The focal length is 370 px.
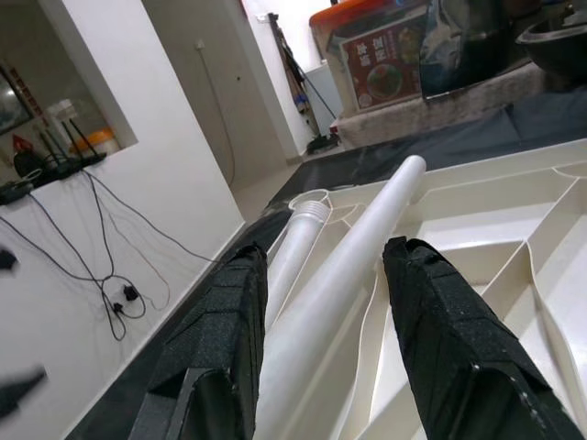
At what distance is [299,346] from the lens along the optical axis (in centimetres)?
18.4

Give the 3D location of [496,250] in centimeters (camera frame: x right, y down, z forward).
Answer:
(12.7, 2.1, 23.1)

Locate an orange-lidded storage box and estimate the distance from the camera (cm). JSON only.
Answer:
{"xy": [385, 45], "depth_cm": 90.5}

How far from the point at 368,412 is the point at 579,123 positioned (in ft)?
1.46

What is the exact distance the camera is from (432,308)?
0.07 meters

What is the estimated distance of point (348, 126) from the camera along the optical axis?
0.98 meters

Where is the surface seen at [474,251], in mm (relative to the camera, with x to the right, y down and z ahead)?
(118, 23, 240)

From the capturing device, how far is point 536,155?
0.31m

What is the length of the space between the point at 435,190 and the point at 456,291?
28.7 centimetres

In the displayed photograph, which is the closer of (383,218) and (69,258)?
(383,218)

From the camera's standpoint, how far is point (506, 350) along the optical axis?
6.2 cm

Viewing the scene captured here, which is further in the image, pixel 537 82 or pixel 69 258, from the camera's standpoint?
pixel 69 258

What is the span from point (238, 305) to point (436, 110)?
942mm

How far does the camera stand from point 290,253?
0.33 metres

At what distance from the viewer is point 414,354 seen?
0.270 feet

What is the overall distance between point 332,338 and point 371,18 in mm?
902

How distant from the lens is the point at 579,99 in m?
0.51

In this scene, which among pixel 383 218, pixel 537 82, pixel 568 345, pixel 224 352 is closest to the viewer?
pixel 224 352
